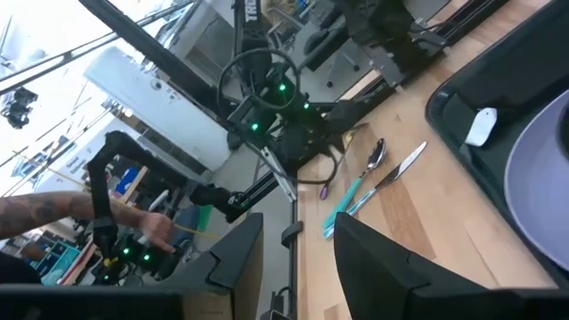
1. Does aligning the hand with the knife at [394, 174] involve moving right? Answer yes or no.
yes
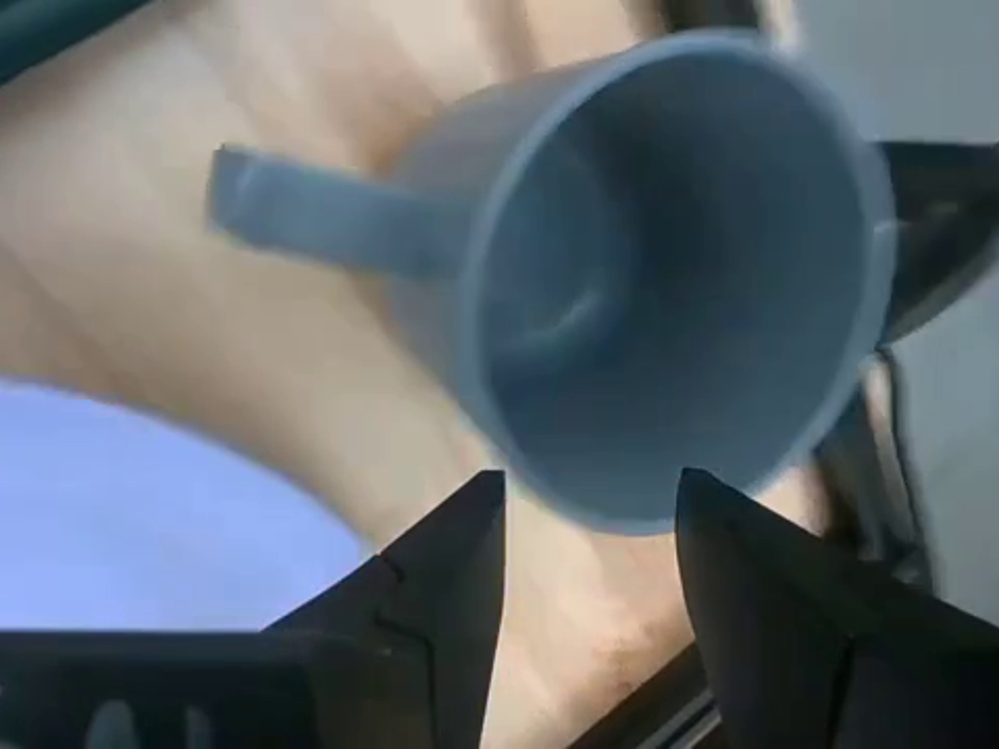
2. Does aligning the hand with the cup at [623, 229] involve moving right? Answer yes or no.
yes
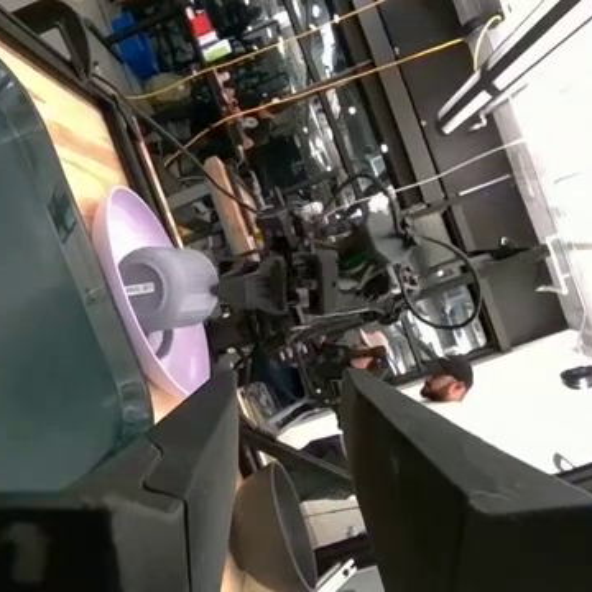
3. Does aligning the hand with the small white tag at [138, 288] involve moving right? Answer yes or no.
no
